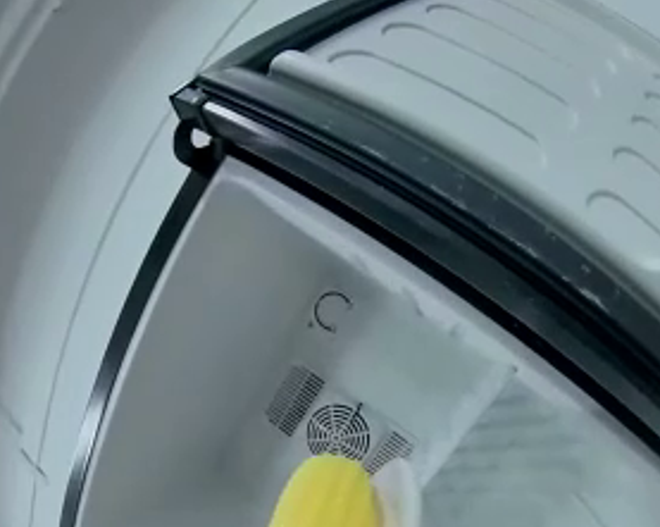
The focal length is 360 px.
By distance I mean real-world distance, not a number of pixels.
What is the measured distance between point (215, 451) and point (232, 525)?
10.5 cm

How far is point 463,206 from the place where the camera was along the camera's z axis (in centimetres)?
16.3

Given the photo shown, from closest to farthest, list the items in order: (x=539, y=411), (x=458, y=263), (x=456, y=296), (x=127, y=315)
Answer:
(x=458, y=263)
(x=456, y=296)
(x=127, y=315)
(x=539, y=411)

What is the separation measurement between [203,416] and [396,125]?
1.172 feet

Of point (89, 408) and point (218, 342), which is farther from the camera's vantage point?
point (218, 342)

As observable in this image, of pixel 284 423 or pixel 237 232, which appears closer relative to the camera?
pixel 237 232

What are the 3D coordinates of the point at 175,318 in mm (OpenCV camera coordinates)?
(-124, 38, 286)

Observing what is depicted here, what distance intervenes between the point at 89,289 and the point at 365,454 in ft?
3.46

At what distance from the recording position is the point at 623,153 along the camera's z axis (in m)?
0.21

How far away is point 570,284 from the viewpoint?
0.14 metres

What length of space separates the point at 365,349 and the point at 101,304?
964 millimetres

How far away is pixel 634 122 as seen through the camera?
23.3 centimetres

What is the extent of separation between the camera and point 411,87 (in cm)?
23.2

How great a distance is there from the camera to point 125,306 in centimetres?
27.1

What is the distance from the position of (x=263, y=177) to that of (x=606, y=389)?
0.25 meters

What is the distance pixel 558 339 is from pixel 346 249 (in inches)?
5.47

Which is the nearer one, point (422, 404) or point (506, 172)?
point (506, 172)

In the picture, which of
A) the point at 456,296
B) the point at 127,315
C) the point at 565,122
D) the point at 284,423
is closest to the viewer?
the point at 456,296

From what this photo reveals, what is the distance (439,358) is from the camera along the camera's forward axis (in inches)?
15.23

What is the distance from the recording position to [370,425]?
1.282ft

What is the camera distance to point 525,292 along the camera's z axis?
0.15 m

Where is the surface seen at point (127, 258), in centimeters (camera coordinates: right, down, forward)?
(-58.1, -4.2, 103.4)

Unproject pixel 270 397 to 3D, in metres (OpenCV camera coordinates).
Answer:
(-0.080, 0.164, 0.438)
